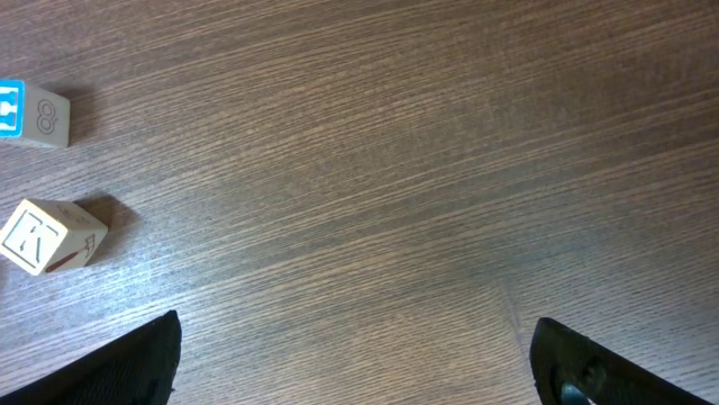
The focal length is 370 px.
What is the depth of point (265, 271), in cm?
21.2
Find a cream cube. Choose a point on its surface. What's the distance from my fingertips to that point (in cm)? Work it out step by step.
Where the fingertips would meet: at (355, 335), depth ≈ 9.5 cm
Cream cube: at (53, 234), depth ≈ 18.5 cm
Ahead = object depth - fingertip depth = 18.5 - 9.5 = 9.0 cm
Right of the fingertips ≈ -15.5 cm
Down from the fingertips ≈ -1.8 cm
Total distance = sqrt(ahead^2 + right^2 + down^2) = sqrt(9.0^2 + (-15.5)^2 + (-1.8)^2) = 18.0 cm
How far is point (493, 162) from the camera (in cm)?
21.5
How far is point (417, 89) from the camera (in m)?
0.219
